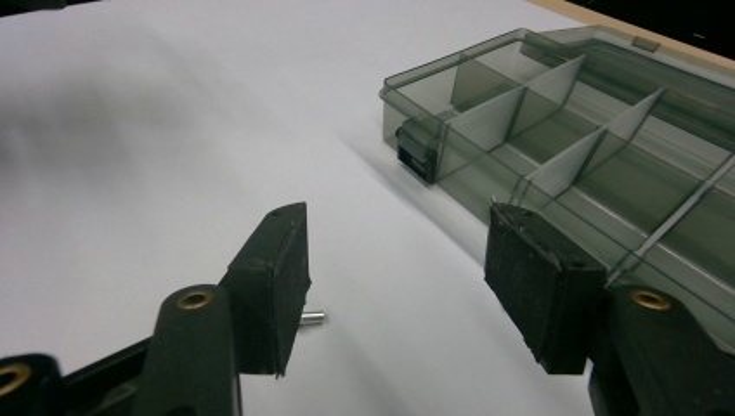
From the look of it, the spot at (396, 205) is 203 millimeters from the camera.
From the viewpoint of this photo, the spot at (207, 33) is 335 millimeters away.
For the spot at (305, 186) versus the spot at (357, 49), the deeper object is the spot at (357, 49).
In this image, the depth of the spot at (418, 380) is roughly 144 millimeters.
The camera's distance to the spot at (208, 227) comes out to 190 millimeters.
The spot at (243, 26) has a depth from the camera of 346 millimeters.
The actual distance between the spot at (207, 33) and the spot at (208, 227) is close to 230 millimeters.
